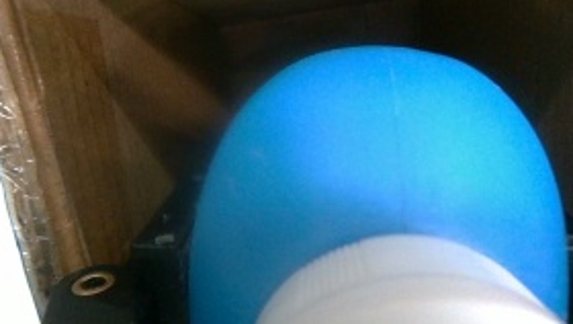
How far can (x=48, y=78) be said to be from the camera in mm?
65

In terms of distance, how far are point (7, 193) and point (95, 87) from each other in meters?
0.025

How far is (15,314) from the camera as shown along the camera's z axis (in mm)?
260

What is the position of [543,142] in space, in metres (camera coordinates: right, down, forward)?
(0.061, -0.005, 0.103)

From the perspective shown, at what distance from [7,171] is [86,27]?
3.0cm

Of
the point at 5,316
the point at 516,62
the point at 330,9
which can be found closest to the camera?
the point at 516,62

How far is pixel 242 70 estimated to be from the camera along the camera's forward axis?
214mm

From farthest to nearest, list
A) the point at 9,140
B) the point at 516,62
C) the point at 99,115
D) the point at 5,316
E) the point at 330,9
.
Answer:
the point at 5,316 → the point at 330,9 → the point at 516,62 → the point at 99,115 → the point at 9,140

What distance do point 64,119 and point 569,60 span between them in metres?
0.096

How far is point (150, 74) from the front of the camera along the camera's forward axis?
0.352ft

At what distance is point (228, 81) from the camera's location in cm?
20.7

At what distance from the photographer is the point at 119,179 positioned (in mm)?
81

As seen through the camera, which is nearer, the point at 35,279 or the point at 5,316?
the point at 35,279

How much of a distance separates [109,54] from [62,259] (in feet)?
0.134

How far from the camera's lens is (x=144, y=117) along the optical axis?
3.98 inches

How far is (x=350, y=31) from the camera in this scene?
20.8 centimetres

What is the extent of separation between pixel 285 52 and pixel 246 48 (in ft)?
0.060

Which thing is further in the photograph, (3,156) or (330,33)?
(330,33)

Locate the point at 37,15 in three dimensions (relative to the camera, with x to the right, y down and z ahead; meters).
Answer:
(-0.034, -0.020, 0.063)

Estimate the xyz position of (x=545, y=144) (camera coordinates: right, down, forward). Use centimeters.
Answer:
(6.1, -0.4, 10.2)

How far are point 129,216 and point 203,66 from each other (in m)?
0.090

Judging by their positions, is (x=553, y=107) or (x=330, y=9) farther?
(x=330, y=9)

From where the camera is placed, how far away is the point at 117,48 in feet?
0.292
